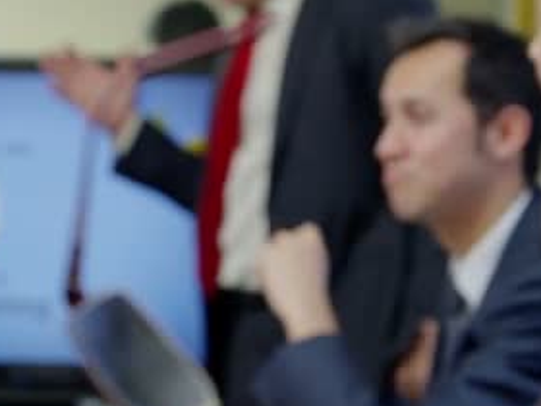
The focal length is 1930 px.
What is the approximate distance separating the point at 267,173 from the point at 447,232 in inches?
29.4

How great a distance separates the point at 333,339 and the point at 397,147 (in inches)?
16.1

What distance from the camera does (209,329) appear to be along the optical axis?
387 centimetres

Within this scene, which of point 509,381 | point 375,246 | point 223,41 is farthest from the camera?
point 223,41

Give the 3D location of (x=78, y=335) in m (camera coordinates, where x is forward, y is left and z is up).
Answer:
(1.56, 0.16, -0.11)

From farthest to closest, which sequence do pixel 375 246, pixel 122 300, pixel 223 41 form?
pixel 223 41
pixel 375 246
pixel 122 300

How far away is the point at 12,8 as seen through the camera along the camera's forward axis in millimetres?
4332

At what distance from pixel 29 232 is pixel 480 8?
119cm

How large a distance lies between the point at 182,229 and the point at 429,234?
0.99m

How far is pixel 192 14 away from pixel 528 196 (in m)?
1.82

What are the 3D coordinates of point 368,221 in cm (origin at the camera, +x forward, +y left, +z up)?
(319, -16, -3)

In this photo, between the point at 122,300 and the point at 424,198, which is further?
the point at 424,198

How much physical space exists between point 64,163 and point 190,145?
0.26 meters

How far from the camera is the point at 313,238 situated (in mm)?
2543

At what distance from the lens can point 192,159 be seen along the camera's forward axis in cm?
359

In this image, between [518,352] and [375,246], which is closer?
[518,352]

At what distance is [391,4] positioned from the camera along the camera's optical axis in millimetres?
3225

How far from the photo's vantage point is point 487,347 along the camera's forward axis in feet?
7.41

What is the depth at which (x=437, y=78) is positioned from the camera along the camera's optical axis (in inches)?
105

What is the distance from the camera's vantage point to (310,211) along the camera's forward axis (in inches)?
125

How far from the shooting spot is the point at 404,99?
2.69 m

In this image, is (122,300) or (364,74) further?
(364,74)

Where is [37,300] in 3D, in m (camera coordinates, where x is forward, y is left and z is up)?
(3.96, 0.48, -0.20)
